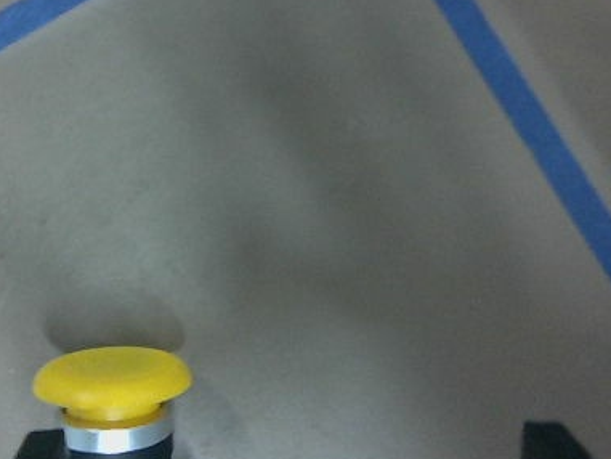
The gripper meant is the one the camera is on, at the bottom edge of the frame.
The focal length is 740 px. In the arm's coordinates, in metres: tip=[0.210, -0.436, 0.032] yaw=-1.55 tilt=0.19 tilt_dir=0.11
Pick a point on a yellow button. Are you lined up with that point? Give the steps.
Yellow button: pixel (114, 384)
Where the gripper would land: (280, 401)
Offset right in the image ≈ -0.039 m
Offset up in the image ≈ 0.012 m
Image right, in the arm's axes = (cos(yaw), sin(yaw)) = (cos(-1.55), sin(-1.55)) = (0.021, -1.000)
Image up, in the arm's axes = (-sin(yaw), cos(yaw)) = (1.000, 0.021)
Move = offset right · image right + offset up · image up = -0.039 · (0.021, -1.000) + 0.012 · (1.000, 0.021) = (0.011, 0.039) m
Target = tip + move = (0.210, -0.436) + (0.011, 0.039) = (0.221, -0.397) m
Distance to move = √(0.011² + 0.039²) = 0.041 m
Lined up (within 0.02 m)? 0.041 ≥ 0.02, so no
